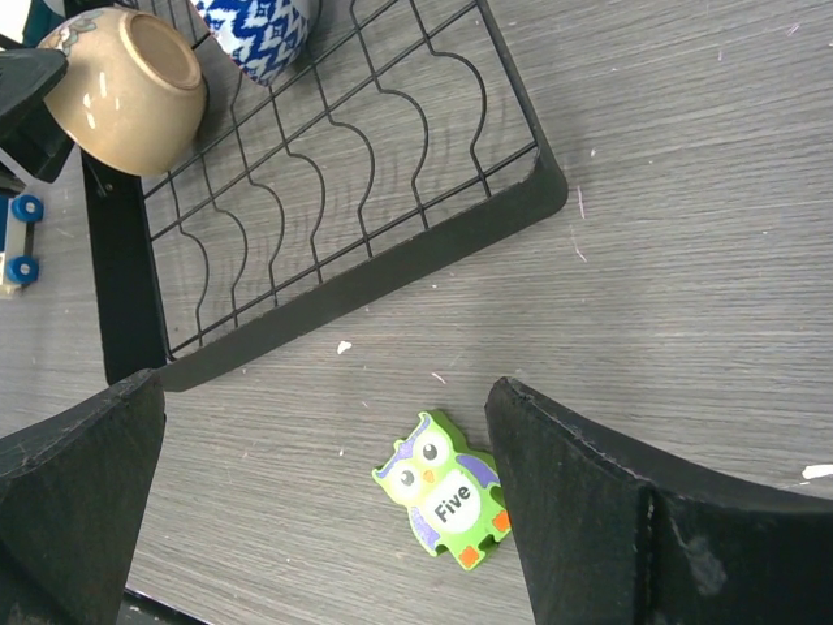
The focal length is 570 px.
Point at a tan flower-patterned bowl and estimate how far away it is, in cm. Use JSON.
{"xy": [125, 103], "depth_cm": 35.0}
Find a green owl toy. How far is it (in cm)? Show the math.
Pixel: (440, 478)
Edge pixels: (394, 446), (501, 540)
Size in the image = √((501 - 394)² + (540 - 446)²) = 142 px
Actual size ≈ 6.7 cm
Distance = focal length × actual size / size in the image = 570 × 6.7 / 142 = 26.9 cm
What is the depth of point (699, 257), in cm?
24.3
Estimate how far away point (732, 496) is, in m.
0.07
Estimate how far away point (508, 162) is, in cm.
27.7
